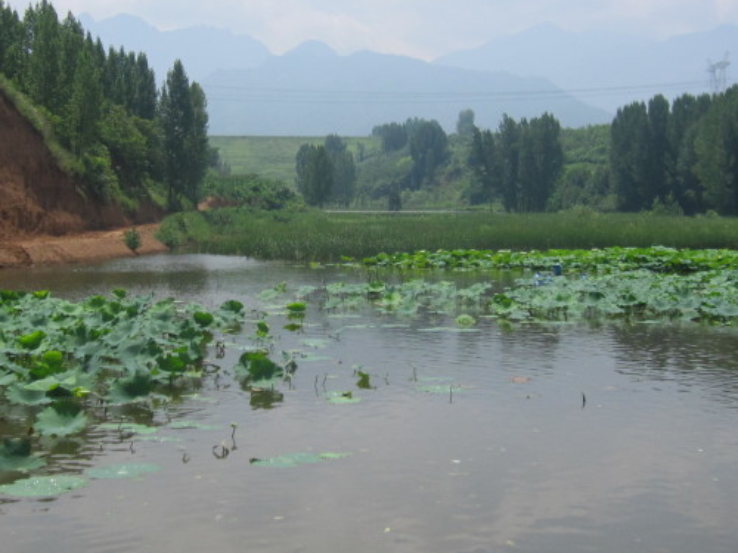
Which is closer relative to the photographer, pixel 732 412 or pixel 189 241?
pixel 732 412

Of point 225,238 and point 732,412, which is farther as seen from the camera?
point 225,238

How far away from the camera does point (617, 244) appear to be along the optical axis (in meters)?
37.9

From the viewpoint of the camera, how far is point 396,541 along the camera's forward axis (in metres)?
5.94

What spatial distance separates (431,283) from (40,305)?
11.4m

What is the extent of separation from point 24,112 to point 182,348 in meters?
29.2

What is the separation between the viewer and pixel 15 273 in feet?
91.8

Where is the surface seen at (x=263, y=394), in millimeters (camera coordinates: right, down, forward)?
(-1177, 1295, 10306)

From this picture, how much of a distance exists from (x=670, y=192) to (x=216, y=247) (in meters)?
51.8

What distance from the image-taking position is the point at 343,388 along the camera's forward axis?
35.1 feet

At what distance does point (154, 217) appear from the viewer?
170ft

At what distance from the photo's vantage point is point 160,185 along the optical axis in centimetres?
5591

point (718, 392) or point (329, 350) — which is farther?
point (329, 350)

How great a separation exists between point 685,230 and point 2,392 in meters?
35.5

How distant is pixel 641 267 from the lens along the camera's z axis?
2734 cm

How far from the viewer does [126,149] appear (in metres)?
49.4

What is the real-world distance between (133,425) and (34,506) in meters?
2.35

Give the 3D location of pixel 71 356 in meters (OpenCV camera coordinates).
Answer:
(-3.66, 0.97, 11.27)

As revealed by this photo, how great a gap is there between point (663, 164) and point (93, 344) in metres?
76.3

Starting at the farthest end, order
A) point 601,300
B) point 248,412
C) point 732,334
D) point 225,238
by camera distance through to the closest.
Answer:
point 225,238 → point 601,300 → point 732,334 → point 248,412

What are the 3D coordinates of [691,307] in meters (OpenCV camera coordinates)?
(5.78, 0.54, 17.29)

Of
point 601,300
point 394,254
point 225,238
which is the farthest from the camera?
point 225,238

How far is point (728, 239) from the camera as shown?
3859 cm
